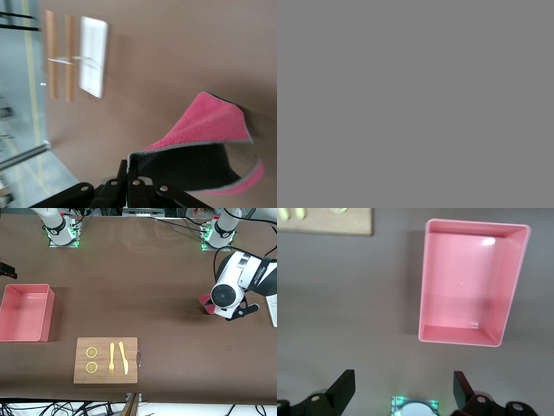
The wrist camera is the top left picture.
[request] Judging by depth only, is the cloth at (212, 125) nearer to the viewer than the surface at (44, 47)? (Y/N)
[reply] Y.
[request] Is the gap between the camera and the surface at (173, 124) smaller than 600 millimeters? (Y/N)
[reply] Y.
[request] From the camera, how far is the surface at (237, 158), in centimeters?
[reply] ~35.0 centimeters.
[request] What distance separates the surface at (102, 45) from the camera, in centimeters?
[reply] ~50.1 centimeters.
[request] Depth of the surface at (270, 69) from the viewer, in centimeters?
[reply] ~27.8 centimeters.
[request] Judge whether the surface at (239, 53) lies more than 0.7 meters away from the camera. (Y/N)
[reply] N.
